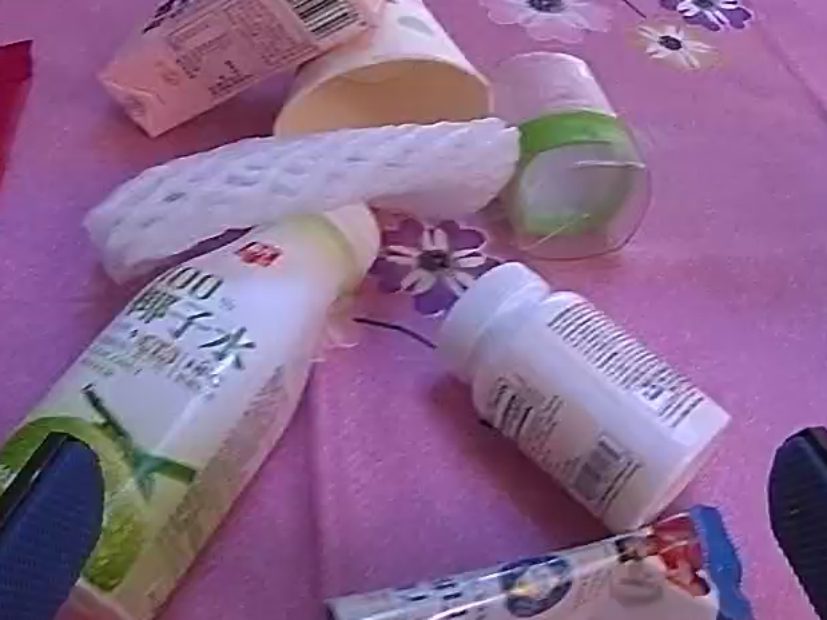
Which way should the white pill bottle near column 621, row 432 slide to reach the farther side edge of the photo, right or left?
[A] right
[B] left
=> B
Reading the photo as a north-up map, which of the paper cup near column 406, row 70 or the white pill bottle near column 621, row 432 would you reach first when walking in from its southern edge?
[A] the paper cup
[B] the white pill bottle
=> B
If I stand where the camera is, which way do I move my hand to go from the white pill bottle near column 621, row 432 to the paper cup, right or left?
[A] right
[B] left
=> B
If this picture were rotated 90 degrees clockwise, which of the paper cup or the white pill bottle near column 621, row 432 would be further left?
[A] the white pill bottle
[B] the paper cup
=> A
